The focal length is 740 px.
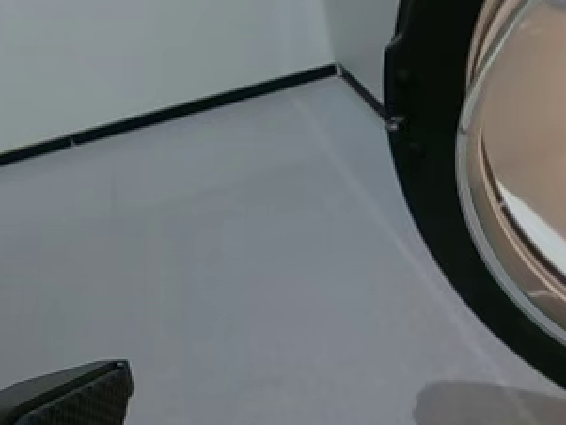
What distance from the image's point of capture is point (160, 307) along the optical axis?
1173mm

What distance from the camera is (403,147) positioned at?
1.756 feet

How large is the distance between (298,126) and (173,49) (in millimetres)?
361

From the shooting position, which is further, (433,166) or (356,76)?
(356,76)

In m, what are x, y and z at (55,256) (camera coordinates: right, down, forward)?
(-0.411, 0.084, 1.393)

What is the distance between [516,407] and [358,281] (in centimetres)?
35.4

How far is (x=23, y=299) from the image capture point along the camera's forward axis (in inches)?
50.76

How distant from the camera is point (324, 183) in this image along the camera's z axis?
56.05 inches

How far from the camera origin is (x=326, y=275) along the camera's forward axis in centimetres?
115.3

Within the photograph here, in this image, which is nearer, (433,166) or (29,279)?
(433,166)

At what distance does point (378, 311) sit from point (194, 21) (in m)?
0.991

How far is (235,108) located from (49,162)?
0.450 m

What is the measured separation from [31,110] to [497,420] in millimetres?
1378

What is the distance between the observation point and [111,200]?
61.00 inches

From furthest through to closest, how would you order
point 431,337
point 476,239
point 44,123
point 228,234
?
point 44,123 > point 228,234 > point 431,337 > point 476,239

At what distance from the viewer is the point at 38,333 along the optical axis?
1.186 m

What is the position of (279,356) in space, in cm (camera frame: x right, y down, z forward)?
(-0.4, 19.8, 100.5)

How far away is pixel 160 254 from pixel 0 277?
0.302 m

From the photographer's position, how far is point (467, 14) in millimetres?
452

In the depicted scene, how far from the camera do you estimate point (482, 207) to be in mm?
449

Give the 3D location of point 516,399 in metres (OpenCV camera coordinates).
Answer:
(0.278, 0.222, 0.838)

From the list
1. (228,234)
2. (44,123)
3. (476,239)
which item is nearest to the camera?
(476,239)
